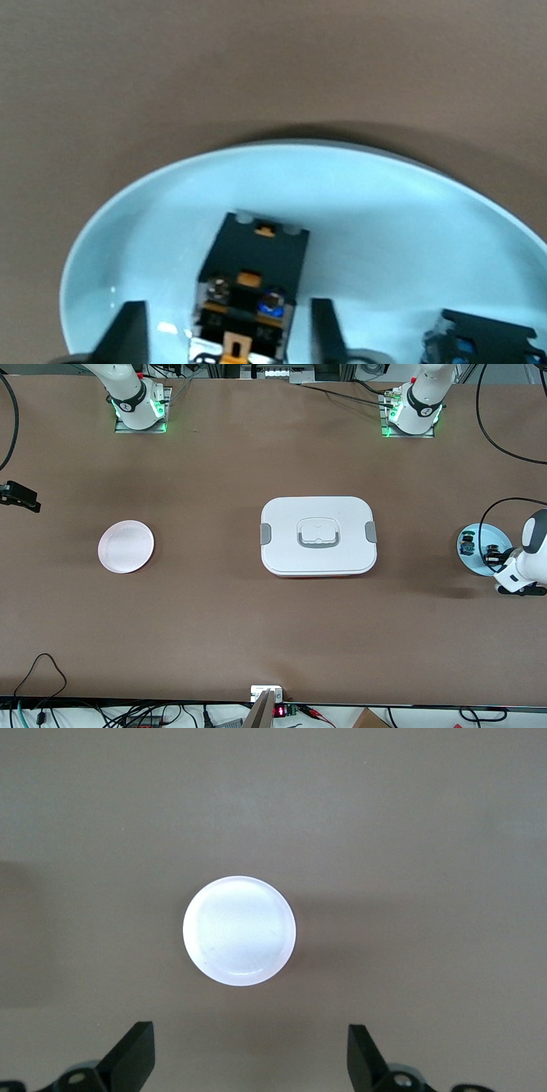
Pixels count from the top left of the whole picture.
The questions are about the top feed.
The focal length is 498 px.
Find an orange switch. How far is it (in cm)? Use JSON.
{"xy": [246, 326], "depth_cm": 13.8}
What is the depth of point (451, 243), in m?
0.152
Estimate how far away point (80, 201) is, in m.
0.179
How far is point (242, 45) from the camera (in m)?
0.141
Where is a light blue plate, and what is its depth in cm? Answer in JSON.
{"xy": [386, 223], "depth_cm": 15.4}
